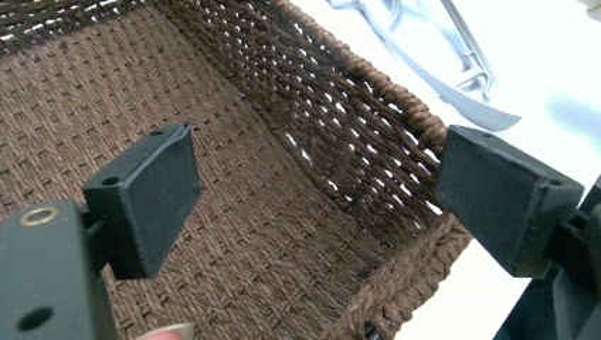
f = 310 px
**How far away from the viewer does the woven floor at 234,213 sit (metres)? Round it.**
0.23 m

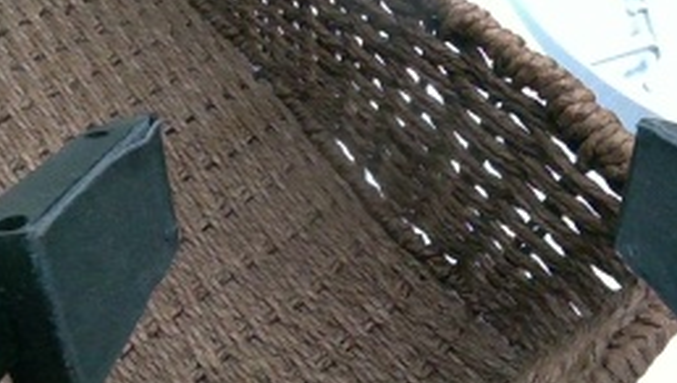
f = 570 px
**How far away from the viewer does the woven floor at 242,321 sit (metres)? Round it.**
0.22 m

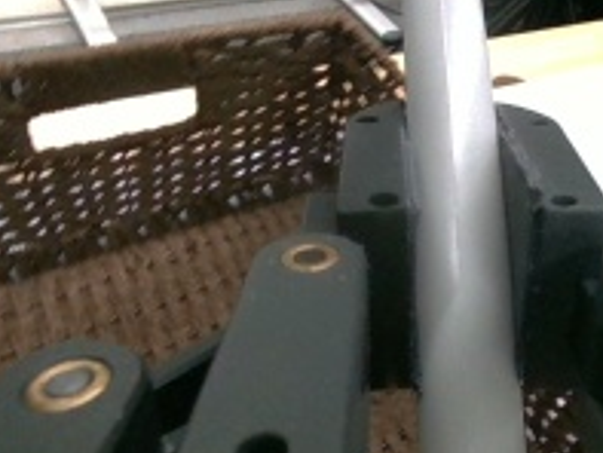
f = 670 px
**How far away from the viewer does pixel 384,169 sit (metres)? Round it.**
0.10 m

